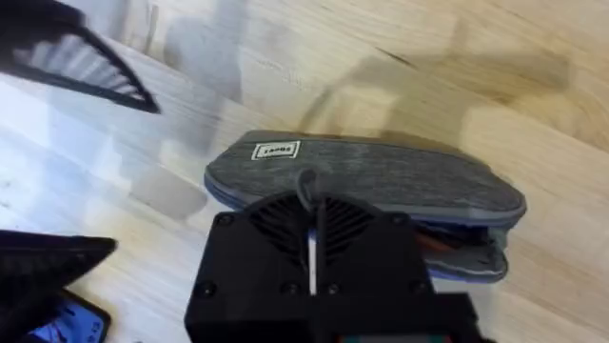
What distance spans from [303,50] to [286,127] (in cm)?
6.7

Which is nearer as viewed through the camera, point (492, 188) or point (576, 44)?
point (492, 188)

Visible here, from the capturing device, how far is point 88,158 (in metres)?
0.36

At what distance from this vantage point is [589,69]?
26.2 cm

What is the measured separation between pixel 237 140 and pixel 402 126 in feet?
0.49

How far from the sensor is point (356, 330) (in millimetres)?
94

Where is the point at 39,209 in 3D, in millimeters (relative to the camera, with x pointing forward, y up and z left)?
(386, -47, 299)

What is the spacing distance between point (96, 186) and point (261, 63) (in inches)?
8.70

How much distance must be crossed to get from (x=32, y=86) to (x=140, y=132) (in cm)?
12.7

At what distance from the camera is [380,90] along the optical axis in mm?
293

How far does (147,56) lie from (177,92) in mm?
43

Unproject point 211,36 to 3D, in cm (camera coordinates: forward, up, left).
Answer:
(31.1, 11.6, 8.7)

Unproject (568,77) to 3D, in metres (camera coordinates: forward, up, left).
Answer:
(0.266, 0.068, -0.199)

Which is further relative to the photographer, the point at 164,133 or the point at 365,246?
the point at 164,133

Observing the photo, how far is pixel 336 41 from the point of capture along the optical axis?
0.29 metres

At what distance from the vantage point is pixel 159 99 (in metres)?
0.33

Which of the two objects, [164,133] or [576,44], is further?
[164,133]

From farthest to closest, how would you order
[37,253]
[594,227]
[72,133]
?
1. [72,133]
2. [594,227]
3. [37,253]

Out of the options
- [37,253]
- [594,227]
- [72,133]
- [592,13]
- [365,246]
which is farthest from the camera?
[72,133]

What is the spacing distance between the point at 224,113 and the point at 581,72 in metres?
0.29

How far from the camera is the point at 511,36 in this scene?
10.53 inches

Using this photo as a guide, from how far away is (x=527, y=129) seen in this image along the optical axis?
27.8 cm

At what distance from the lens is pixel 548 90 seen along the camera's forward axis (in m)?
0.27
